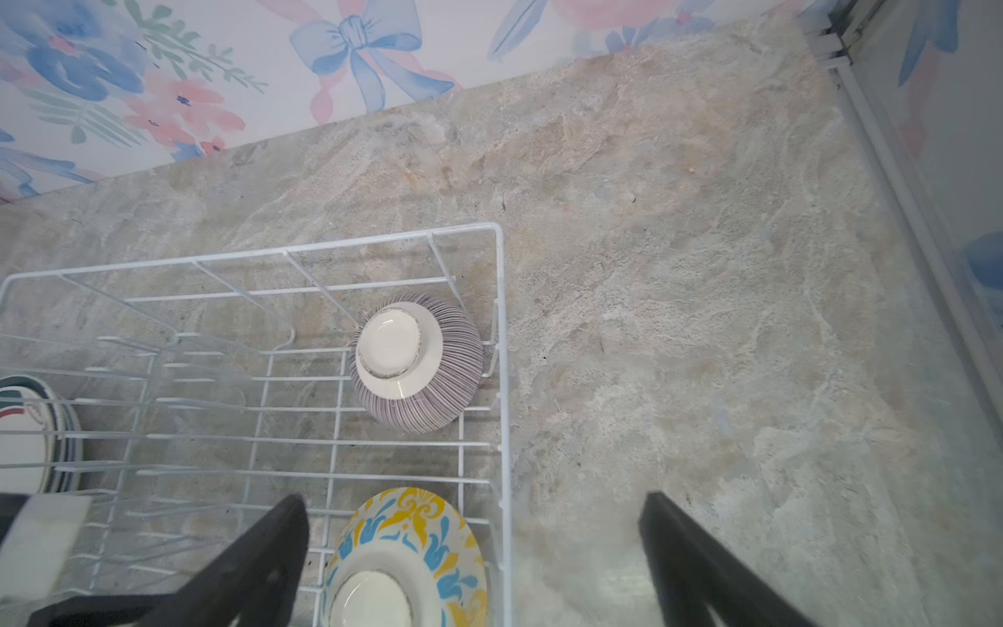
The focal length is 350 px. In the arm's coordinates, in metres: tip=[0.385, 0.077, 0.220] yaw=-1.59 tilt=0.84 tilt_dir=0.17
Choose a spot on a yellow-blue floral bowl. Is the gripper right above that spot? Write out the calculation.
Yellow-blue floral bowl: pixel (405, 536)
Spot straight below the gripper: (524, 471)
Gap right in the image: about -0.070 m
Gap up in the image: about -0.032 m
Image right, in the arm's axes = (cos(yaw), sin(yaw)) = (cos(-1.59), sin(-1.59)) = (-0.019, -1.000)
Image up, in the arm's axes = (-sin(yaw), cos(yaw)) = (1.000, -0.019)
Move = gap right * image right + gap up * image up = -0.070 * (-0.019, -1.000) + (-0.032) * (1.000, -0.019) = (-0.031, 0.071) m
Goal = tip + move = (0.385, 0.077) + (-0.031, 0.071) = (0.354, 0.148) m
Distance to move = sqrt((-0.031)^2 + 0.071^2) = 0.077 m
Lined up (within 0.02 m)? 0.077 >= 0.02, so no
